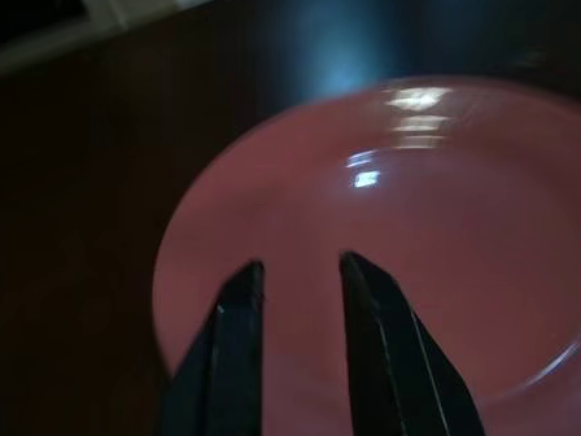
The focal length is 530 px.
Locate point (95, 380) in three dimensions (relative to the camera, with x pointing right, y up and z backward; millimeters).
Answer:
(-82, -68, -219)

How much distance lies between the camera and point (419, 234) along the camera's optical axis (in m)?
0.23

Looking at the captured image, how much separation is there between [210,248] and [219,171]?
1.77 inches

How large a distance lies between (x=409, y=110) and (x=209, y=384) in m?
0.23

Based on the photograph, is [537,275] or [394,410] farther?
[537,275]

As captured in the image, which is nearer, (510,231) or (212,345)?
(212,345)

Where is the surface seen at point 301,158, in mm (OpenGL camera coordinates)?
(5, 30, -272)

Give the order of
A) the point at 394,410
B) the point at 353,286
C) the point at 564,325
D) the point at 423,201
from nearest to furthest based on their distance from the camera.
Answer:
the point at 394,410 < the point at 353,286 < the point at 564,325 < the point at 423,201

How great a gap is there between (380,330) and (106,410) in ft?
0.54

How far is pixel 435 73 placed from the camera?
330mm

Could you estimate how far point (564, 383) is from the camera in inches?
6.93

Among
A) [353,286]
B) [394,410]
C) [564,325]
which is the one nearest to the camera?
[394,410]

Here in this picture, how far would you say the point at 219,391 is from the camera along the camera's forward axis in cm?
7.2

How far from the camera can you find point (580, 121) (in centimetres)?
24.3

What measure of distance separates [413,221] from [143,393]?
0.442 feet

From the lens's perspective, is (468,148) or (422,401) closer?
(422,401)

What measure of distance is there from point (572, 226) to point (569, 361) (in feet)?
0.20

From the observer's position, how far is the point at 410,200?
0.809 ft

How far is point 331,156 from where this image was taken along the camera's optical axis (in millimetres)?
274

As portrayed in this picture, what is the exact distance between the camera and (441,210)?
23.8 cm

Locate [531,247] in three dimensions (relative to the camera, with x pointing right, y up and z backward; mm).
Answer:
(95, -11, -216)

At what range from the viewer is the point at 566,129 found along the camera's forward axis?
0.795ft

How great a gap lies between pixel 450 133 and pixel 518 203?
0.172 ft
